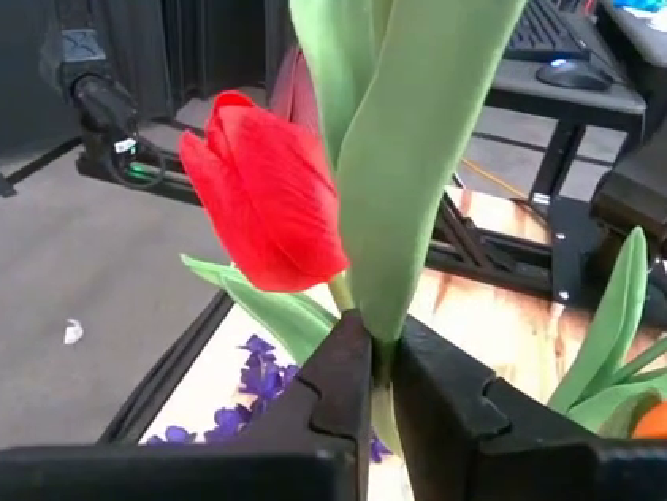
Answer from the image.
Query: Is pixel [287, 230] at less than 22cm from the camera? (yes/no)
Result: Yes
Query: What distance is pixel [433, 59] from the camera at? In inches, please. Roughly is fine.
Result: Roughly 3in from the viewpoint.
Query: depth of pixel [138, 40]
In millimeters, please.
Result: Roughly 2183mm from the viewpoint.
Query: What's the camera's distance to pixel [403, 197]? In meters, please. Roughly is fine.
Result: 0.09m.
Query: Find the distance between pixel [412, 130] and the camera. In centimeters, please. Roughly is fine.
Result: Pixel [412, 130] sits about 8cm away.
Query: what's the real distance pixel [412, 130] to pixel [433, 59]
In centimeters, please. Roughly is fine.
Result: approx 1cm
